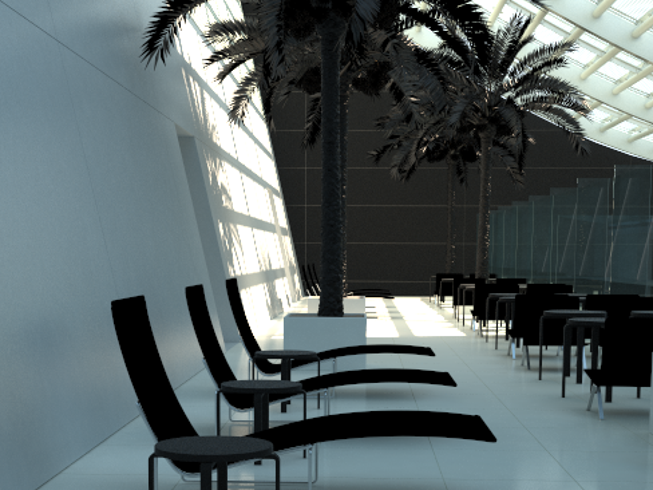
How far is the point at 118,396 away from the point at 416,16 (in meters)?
7.80

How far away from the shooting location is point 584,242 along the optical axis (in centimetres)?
1956

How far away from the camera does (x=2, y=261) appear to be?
720cm

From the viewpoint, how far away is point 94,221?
10.0 metres

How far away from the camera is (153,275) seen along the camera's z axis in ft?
40.1

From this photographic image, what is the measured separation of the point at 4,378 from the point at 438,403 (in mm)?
5231

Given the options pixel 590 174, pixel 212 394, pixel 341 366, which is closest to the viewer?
pixel 212 394

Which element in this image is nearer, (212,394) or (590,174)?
(212,394)

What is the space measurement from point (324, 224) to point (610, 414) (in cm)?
529

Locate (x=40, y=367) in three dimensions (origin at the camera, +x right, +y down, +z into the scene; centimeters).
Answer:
(-185, 79, 746)

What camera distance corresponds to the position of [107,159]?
36.9 ft

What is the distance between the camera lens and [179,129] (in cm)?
1743

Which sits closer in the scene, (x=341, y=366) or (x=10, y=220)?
(x=10, y=220)

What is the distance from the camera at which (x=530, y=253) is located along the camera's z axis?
25.2 m

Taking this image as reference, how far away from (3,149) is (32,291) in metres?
0.96

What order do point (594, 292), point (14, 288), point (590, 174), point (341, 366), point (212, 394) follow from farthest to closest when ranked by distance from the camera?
point (590, 174), point (594, 292), point (341, 366), point (212, 394), point (14, 288)

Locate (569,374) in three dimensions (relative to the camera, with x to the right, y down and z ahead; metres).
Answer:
(2.81, 1.50, 13.49)

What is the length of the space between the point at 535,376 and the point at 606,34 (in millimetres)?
14739

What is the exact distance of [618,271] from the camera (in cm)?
1673

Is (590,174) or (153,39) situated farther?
(590,174)

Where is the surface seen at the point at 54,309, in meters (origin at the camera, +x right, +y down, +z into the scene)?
(-1.90, 0.45, 8.11)

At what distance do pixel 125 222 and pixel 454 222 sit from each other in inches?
997

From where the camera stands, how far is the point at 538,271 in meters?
25.2
